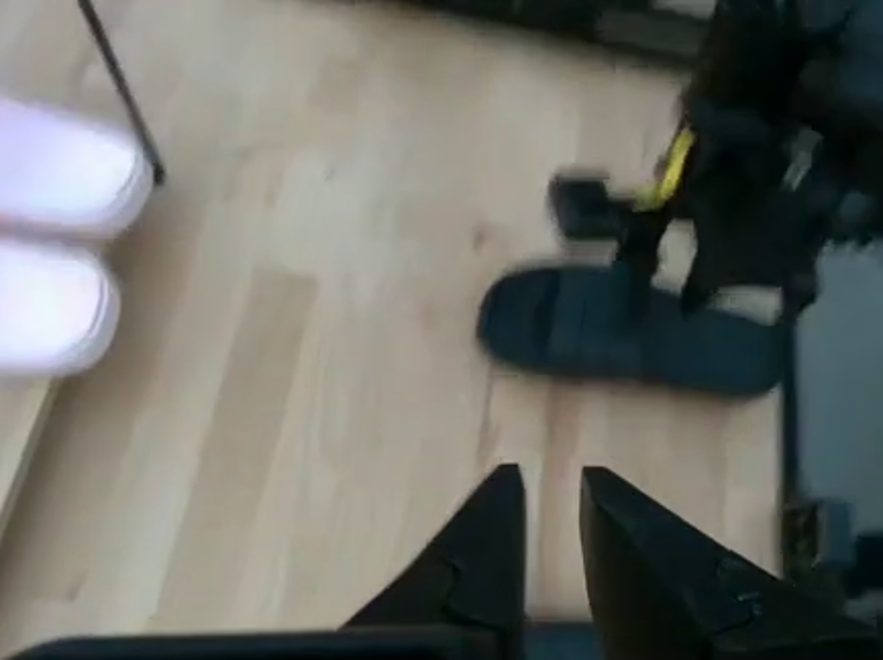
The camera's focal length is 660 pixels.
depth of the matte black slide sandal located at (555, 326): 466mm
left/right shift for the matte black slide sandal: right: 34mm
